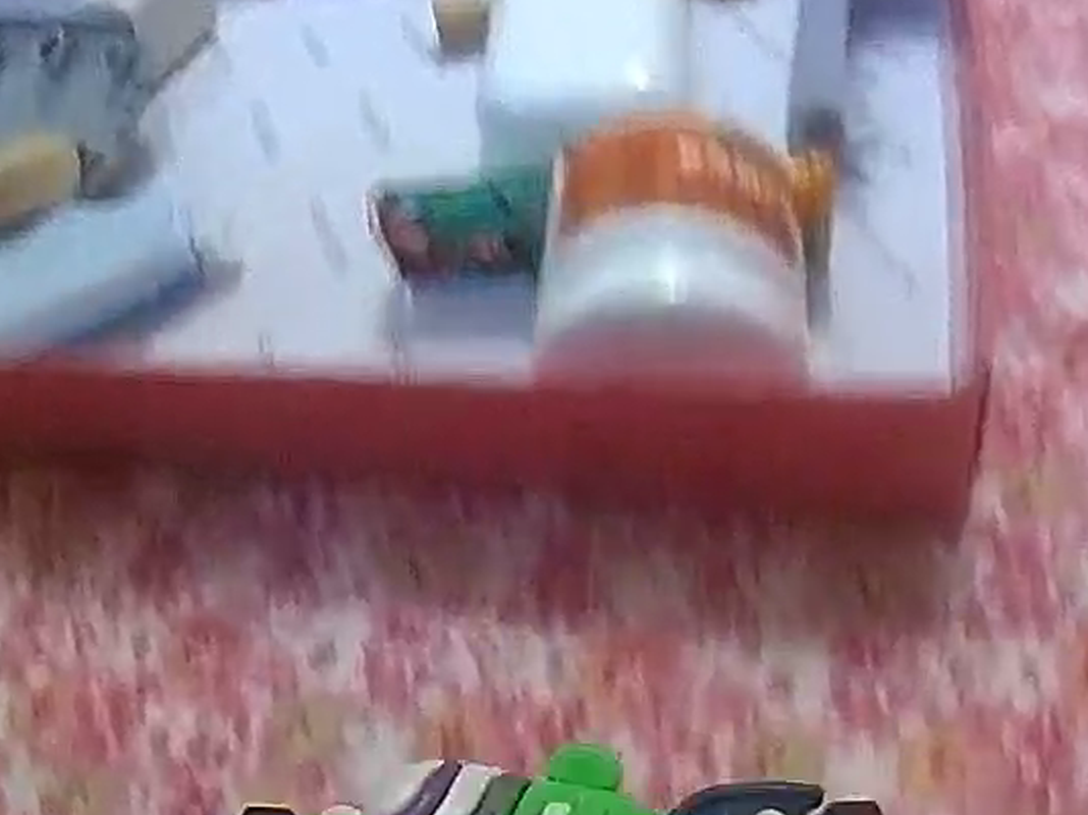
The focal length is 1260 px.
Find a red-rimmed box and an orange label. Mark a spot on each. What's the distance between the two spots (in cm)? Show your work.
Red-rimmed box: pixel (866, 447), depth ≈ 17.1 cm
Orange label: pixel (640, 161), depth ≈ 17.9 cm
Offset in the image plane ≈ 5.2 cm
Depth offset = 17.9 - 17.1 = 0.8 cm
Straight-line distance = sqrt(offset in the image plane^2 + depth offset^2) = sqrt(5.2^2 + 0.8^2) = 5.3 cm
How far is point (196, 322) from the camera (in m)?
0.23
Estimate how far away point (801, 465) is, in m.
0.18
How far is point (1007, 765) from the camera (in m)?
0.16
